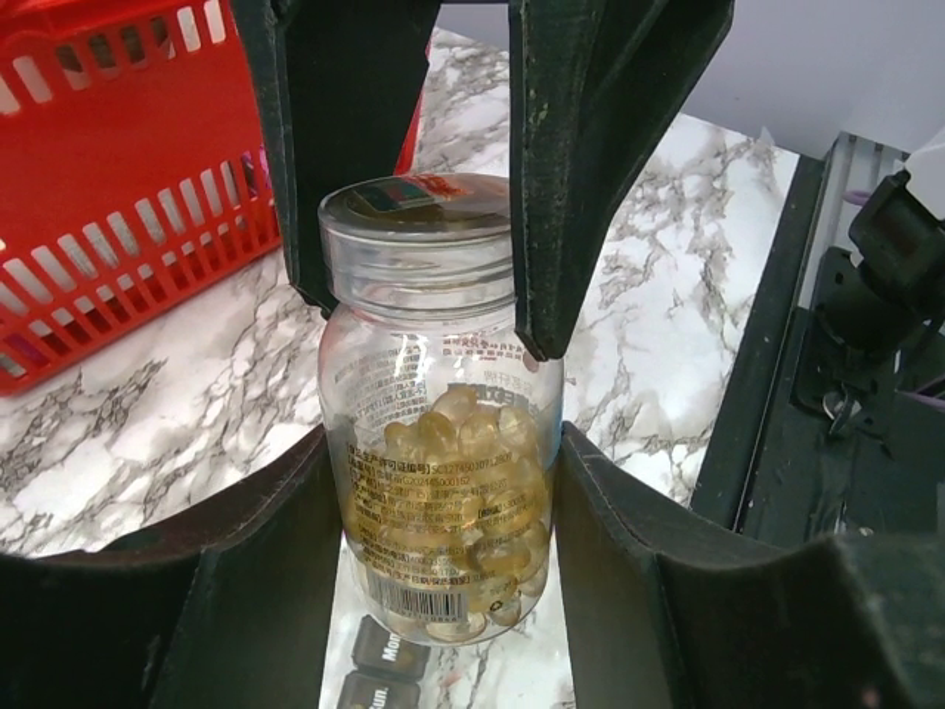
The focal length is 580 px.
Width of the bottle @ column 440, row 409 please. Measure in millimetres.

46 mm wide.

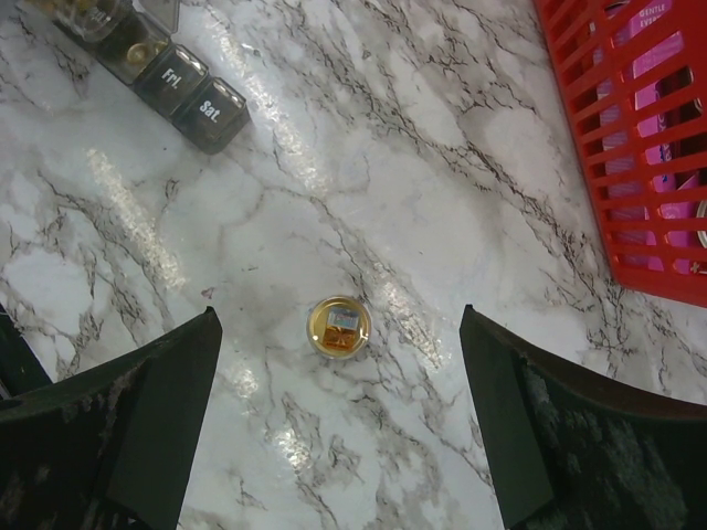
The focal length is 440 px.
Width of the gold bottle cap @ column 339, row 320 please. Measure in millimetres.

38 mm wide.

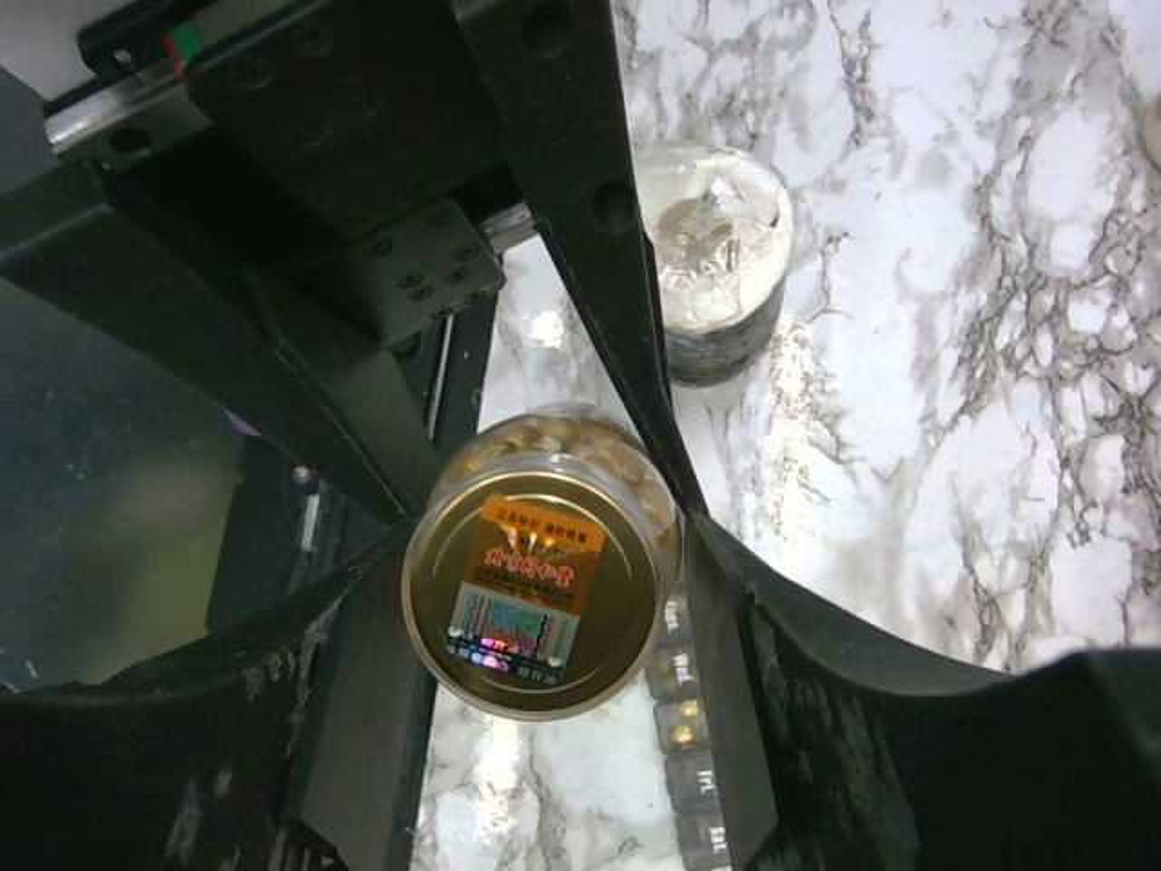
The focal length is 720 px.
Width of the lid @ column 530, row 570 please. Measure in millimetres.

39 mm wide.

